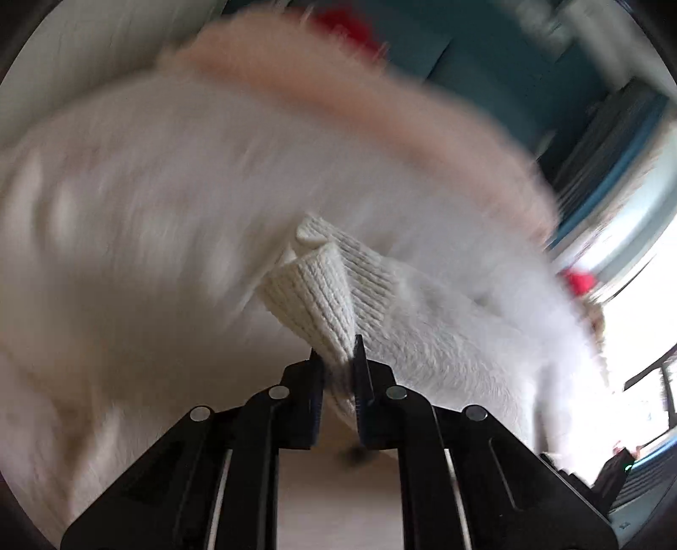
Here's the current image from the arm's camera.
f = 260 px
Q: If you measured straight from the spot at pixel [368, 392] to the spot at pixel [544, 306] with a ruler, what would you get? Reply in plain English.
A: Around 700 mm, point to point.
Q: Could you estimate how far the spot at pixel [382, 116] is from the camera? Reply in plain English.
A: 539 mm or so.
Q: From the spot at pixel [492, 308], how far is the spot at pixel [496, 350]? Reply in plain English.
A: Around 88 mm.
